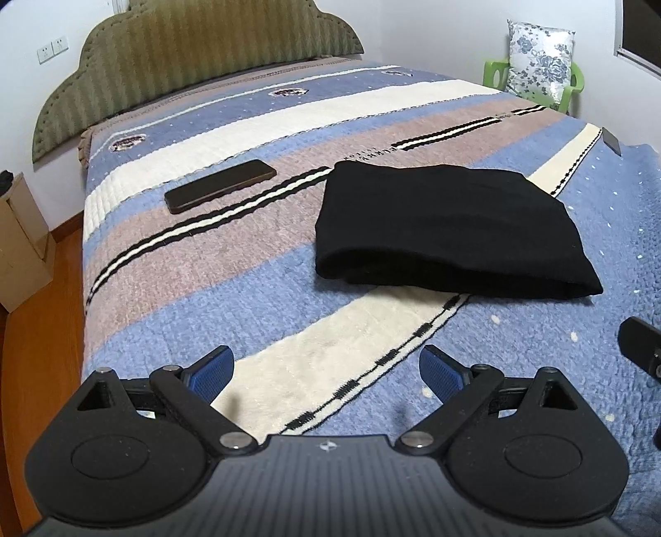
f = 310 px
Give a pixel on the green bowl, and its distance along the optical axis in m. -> no green bowl in view
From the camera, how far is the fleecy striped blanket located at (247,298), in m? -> 0.246
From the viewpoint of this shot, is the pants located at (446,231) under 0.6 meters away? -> yes
